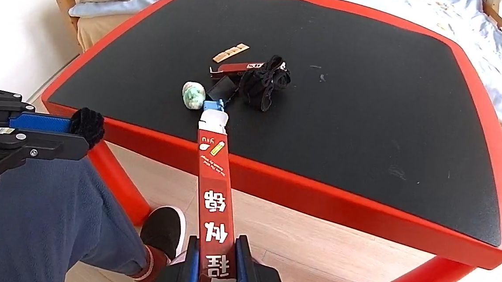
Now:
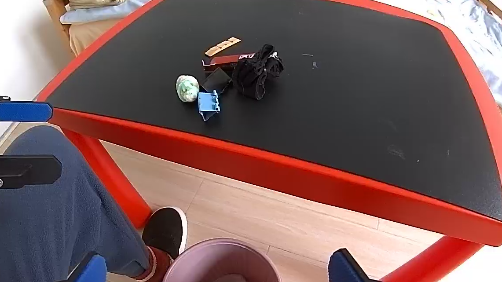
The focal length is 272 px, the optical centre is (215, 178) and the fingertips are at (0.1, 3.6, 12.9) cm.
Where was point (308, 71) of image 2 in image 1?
[315, 84]
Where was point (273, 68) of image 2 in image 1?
[281, 80]
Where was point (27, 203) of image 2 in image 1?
[30, 199]
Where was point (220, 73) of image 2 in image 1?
[227, 81]
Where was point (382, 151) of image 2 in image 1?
[383, 170]
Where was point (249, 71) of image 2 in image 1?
[256, 82]
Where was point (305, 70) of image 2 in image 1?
[312, 83]
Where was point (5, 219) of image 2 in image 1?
[8, 212]
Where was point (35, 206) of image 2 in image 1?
[38, 203]
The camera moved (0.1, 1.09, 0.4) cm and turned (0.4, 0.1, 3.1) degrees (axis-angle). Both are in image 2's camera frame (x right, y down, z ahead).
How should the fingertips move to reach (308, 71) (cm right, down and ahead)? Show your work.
Same point in image 1: (315, 84)
Lens distortion: too large to triangulate
Estimated depth ≈ 29.8 cm
Right of the camera ≈ 11.3 cm
Down from the camera ≈ -13.0 cm
From the fingertips = (right, down, depth) − fingertips = (11.3, -13.0, 29.8) − (0.1, 3.6, 12.9) = (11.2, -16.6, 16.9) cm
Would closing now pinch that exact spot? no
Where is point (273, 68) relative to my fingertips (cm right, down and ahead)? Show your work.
Same point in image 1: (281, 80)
Lens distortion: too large to triangulate
Estimated depth ≈ 27.9 cm
Right of the camera ≈ 6.5 cm
Down from the camera ≈ -12.1 cm
From the fingertips = (right, down, depth) − fingertips = (6.5, -12.1, 27.9) − (0.1, 3.6, 12.9) = (6.4, -15.7, 15.0) cm
Would closing now pinch that exact spot? no
